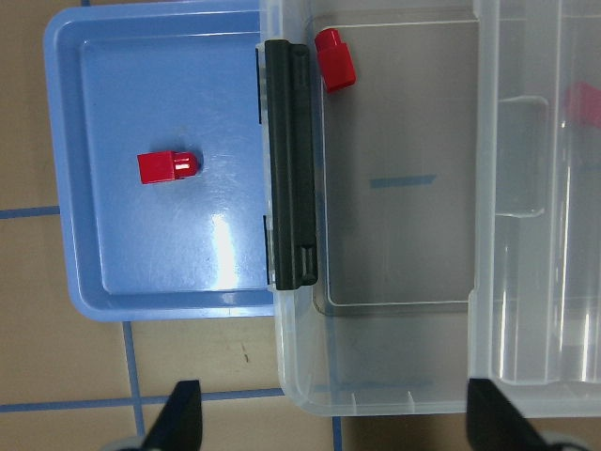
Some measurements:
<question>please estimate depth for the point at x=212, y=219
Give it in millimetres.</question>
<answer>492 mm</answer>
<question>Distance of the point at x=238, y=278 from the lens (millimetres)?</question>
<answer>499 mm</answer>
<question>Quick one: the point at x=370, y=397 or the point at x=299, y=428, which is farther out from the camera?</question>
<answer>the point at x=299, y=428</answer>
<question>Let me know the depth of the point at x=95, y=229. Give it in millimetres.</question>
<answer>493 mm</answer>
